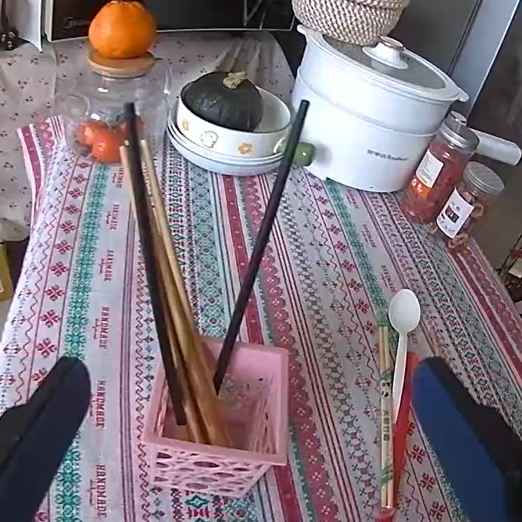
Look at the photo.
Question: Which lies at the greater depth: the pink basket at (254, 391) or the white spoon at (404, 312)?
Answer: white spoon

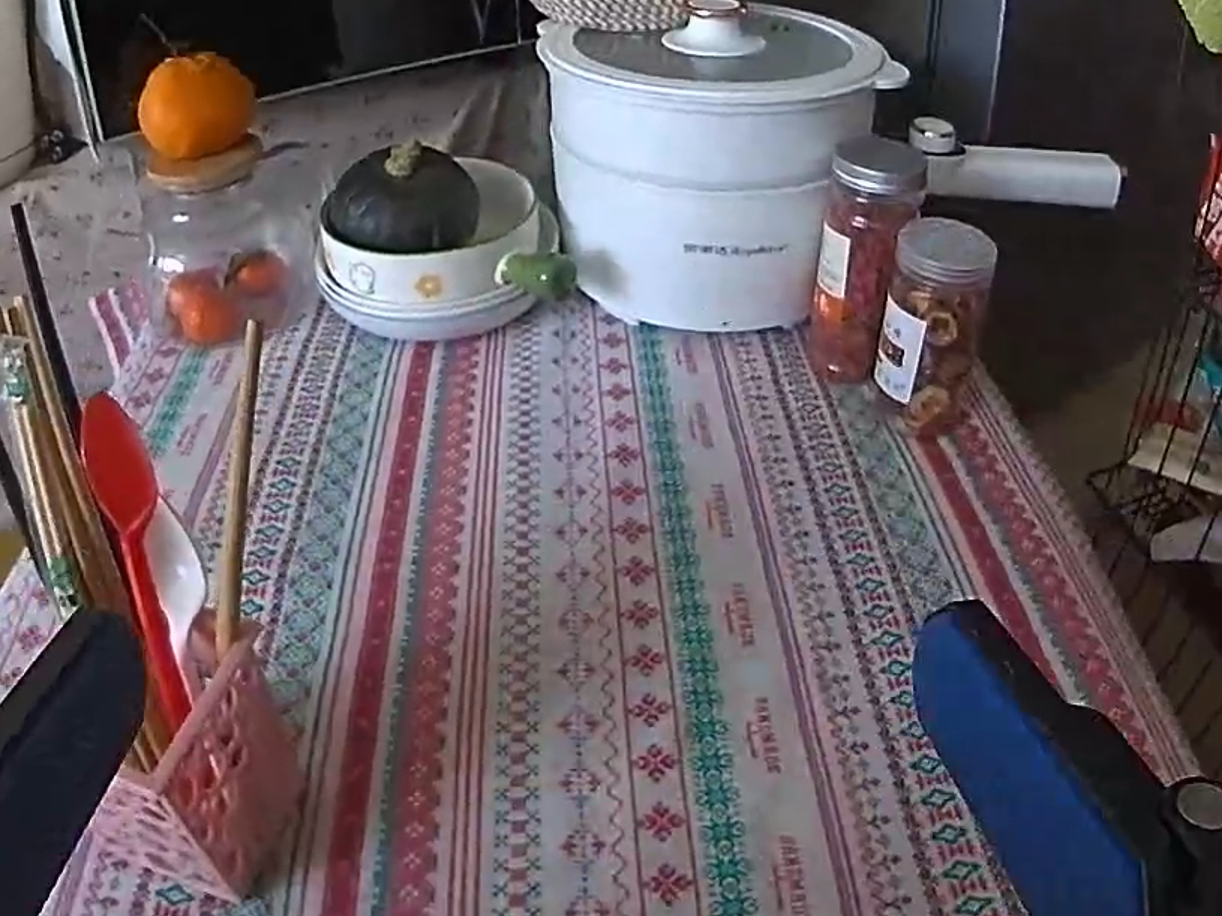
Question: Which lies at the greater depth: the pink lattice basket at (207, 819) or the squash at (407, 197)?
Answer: squash

